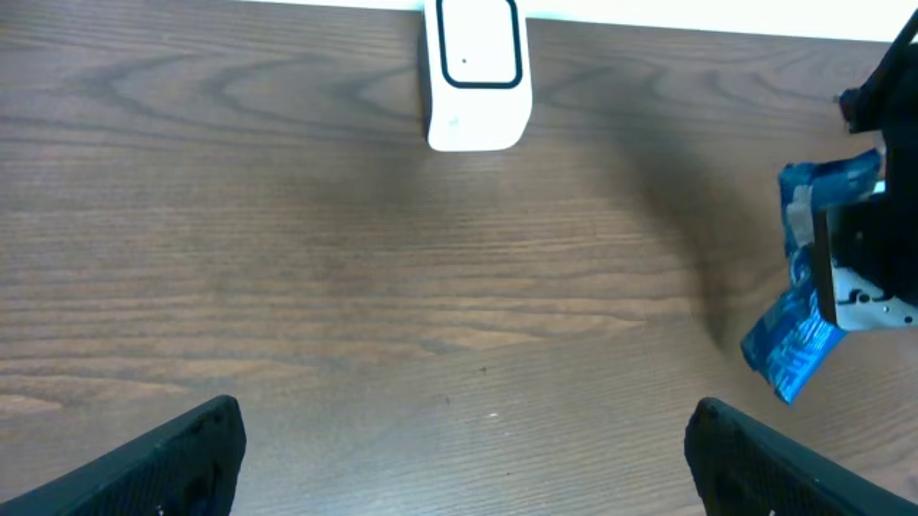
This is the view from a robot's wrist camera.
Prompt: how far in front of the tool tip is the blue packet, along the approach
I need it in centimeters. Digits only.
Response: 19.9

Prompt: how much left or right till im lined up with the blue packet
I need it in centimeters. Digits only. Use signs: + is right.
Response: +23.4

